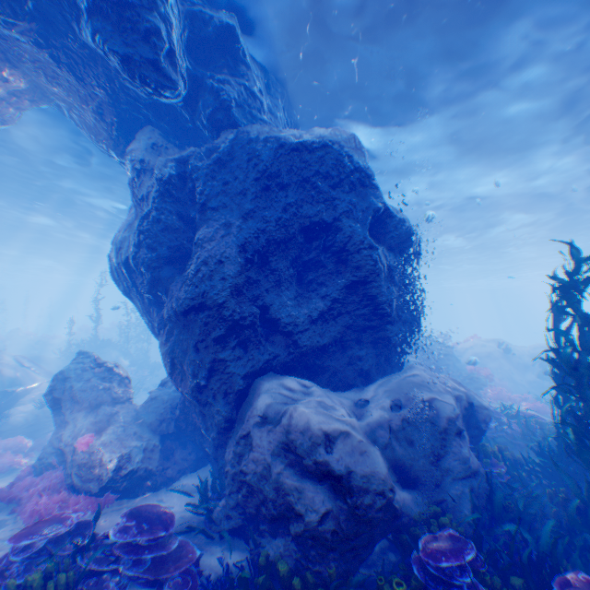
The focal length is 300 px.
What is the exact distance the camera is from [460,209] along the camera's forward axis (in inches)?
838

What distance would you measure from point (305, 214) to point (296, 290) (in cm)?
204

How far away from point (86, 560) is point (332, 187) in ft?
30.2

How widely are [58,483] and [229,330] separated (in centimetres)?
604

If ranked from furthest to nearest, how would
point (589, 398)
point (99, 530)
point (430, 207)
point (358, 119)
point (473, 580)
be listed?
1. point (430, 207)
2. point (358, 119)
3. point (99, 530)
4. point (589, 398)
5. point (473, 580)

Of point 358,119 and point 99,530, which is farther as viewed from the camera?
point 358,119

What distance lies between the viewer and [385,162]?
1507 cm

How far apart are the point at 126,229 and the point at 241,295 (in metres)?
4.97

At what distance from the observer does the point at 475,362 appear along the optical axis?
14812 millimetres

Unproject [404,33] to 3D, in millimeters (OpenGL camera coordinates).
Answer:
(3075, 7357, -8305)

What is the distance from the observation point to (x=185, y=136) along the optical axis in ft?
30.2

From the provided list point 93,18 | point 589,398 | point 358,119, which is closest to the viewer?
point 589,398

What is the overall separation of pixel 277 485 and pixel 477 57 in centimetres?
1273

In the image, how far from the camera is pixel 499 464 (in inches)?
285

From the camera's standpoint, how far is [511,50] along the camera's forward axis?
8.78 metres

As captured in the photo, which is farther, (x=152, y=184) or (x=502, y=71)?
(x=502, y=71)

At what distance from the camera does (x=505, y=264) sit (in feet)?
135

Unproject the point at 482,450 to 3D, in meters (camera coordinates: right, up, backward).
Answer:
(4.78, -3.96, -7.52)

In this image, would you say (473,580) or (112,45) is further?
(112,45)

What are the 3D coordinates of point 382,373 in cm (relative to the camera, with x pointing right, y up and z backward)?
(264, -239, -893)

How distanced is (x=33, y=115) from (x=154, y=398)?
12265 millimetres

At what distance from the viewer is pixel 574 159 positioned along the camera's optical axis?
577 inches

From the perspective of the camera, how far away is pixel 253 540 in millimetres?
5723
